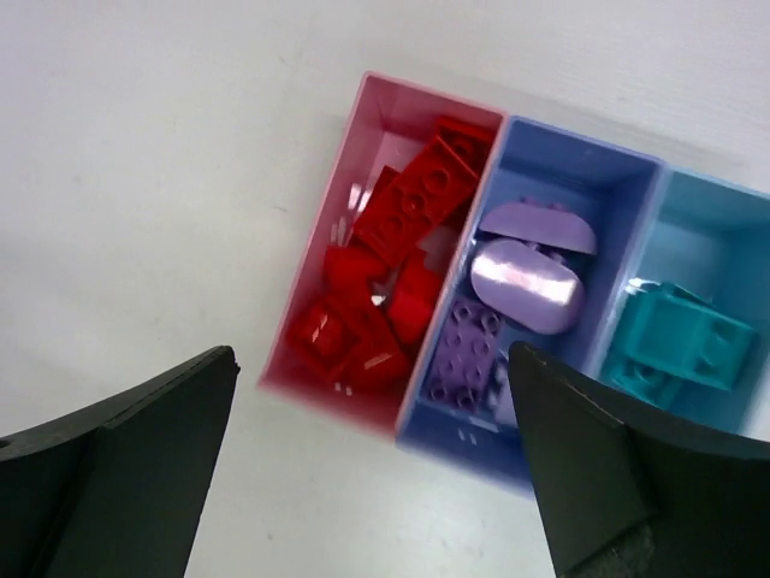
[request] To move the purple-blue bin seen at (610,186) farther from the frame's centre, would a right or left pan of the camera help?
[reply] left
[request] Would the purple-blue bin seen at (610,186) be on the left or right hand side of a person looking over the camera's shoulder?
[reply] right
